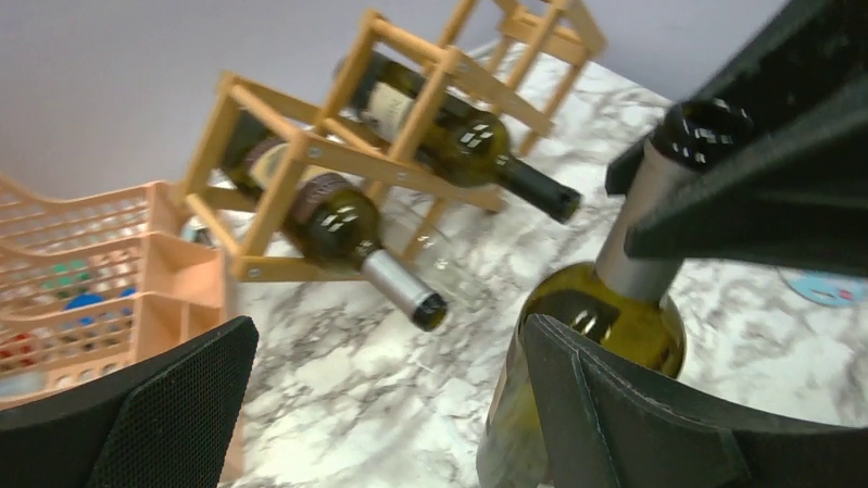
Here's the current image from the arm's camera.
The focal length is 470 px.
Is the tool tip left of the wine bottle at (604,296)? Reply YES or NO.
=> YES.
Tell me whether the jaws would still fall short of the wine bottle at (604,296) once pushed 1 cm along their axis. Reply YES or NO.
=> YES.
